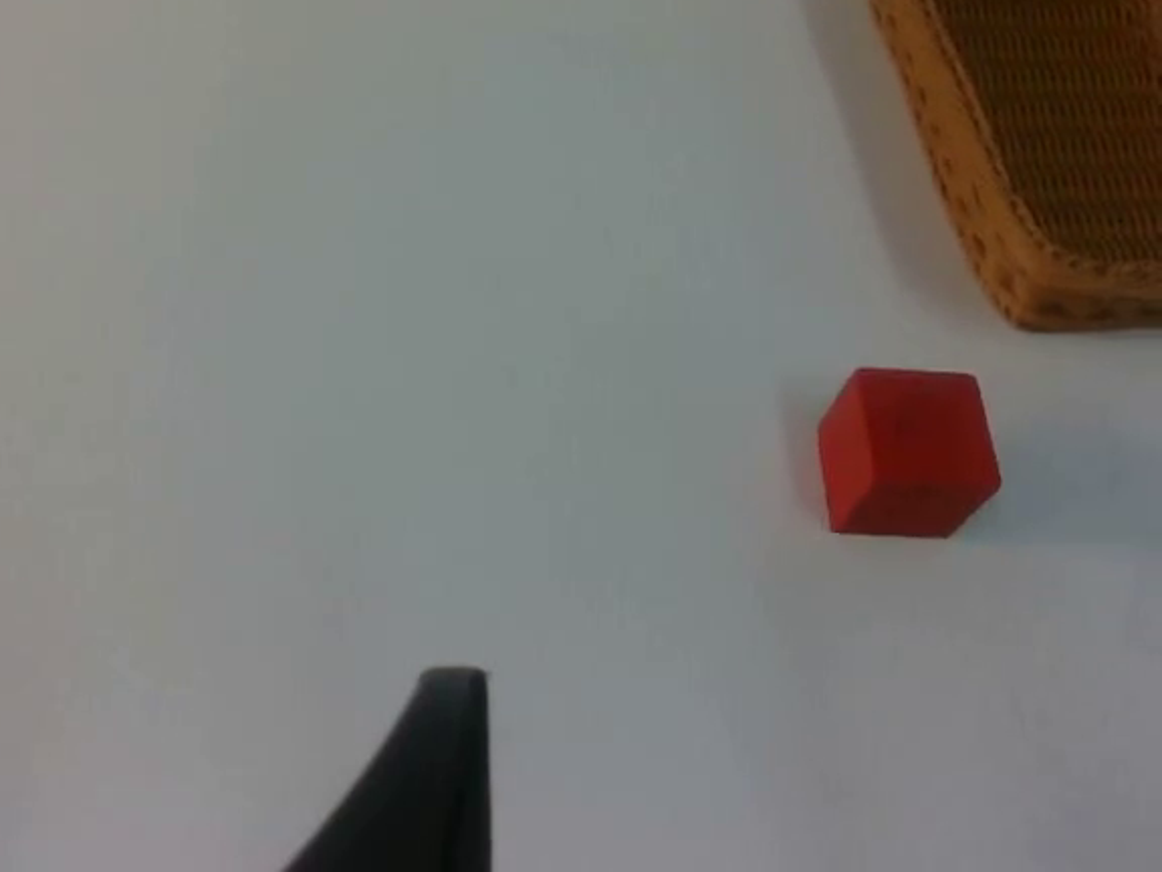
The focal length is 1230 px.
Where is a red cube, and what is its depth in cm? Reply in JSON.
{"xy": [908, 457], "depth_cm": 45.5}
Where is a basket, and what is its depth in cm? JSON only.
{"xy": [1015, 9], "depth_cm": 66.2}
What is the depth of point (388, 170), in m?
0.563
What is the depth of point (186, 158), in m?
0.551
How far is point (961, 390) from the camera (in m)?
0.474
